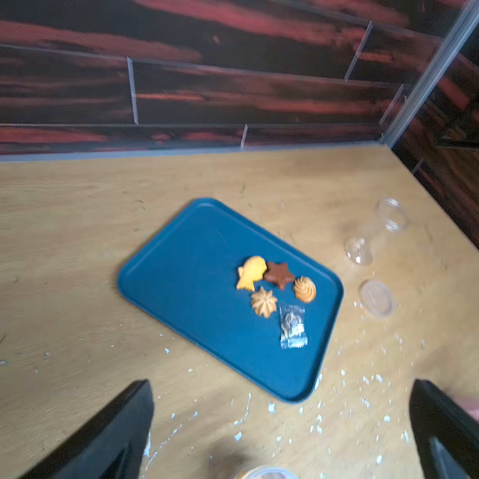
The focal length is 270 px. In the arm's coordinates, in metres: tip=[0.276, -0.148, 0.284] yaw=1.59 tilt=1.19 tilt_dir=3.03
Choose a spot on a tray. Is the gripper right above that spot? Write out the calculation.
Tray: pixel (177, 280)
Going straight down, the gripper lands at: (201, 455)
Offset right in the image: about -0.069 m
Offset up in the image: about 0.194 m
Image right, in the arm's axes = (cos(yaw), sin(yaw)) = (cos(1.59), sin(1.59)) = (-0.019, 1.000)
Image up, in the arm's axes = (-sin(yaw), cos(yaw)) = (-1.000, -0.019)
Move = offset right * image right + offset up * image up = -0.069 * (-0.019, 1.000) + 0.194 * (-1.000, -0.019) = (-0.193, -0.073) m
Goal = tip + move = (0.276, -0.148) + (-0.193, -0.073) = (0.083, -0.221) m
Length of the move = sqrt((-0.193)^2 + (-0.073)^2) = 0.206 m
Lined up (within 0.02 m)? 0.206 >= 0.02, so no
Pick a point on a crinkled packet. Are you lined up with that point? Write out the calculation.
Crinkled packet: pixel (291, 313)
Going straight down, the gripper lands at: (201, 455)
Offset right in the image: about 0.106 m
Offset up in the image: about 0.163 m
Image right, in the arm's axes = (cos(yaw), sin(yaw)) = (cos(1.59), sin(1.59)) = (-0.019, 1.000)
Image up, in the arm's axes = (-sin(yaw), cos(yaw)) = (-1.000, -0.019)
Move = offset right * image right + offset up * image up = 0.106 * (-0.019, 1.000) + 0.163 * (-1.000, -0.019) = (-0.165, 0.103) m
Goal = tip + move = (0.276, -0.148) + (-0.165, 0.103) = (0.111, -0.045) m
Length of the move = sqrt((-0.165)^2 + 0.103^2) = 0.195 m
Lined up (within 0.02 m)? 0.195 >= 0.02, so no
